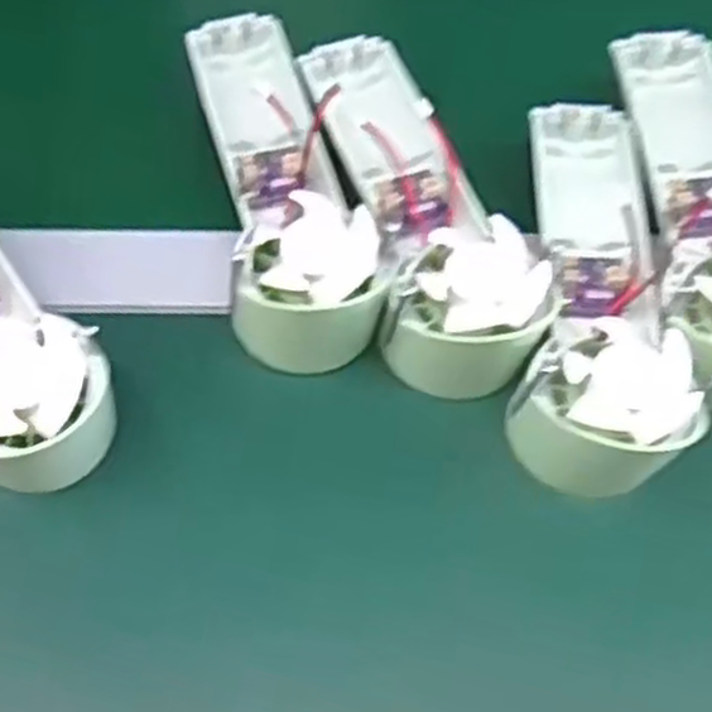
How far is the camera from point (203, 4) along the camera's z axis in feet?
4.873

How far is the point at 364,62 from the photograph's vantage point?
451mm

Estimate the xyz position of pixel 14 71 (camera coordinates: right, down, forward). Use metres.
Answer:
(-0.445, -0.364, 1.214)

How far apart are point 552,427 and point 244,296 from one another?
12.9cm

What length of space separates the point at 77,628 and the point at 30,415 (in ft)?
0.299

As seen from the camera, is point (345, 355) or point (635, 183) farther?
point (635, 183)

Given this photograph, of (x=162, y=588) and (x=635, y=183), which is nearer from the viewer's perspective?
(x=162, y=588)

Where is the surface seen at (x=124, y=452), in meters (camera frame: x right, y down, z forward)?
(-0.097, 0.040, 0.377)

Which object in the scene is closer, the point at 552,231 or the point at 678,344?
the point at 678,344

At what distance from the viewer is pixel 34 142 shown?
1236 mm

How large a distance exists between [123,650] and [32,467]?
0.094 metres

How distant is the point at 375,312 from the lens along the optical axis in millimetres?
387

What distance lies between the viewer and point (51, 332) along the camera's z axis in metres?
0.337

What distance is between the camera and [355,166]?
417 millimetres

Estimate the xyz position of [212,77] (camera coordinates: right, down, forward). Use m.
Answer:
(-0.067, -0.122, 0.434)

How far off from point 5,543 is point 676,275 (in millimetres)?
289

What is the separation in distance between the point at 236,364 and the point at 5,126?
3.063 ft

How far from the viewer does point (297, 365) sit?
40.3 centimetres

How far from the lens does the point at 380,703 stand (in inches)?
16.39

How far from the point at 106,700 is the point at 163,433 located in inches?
4.46

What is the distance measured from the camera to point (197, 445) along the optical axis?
1.293 feet
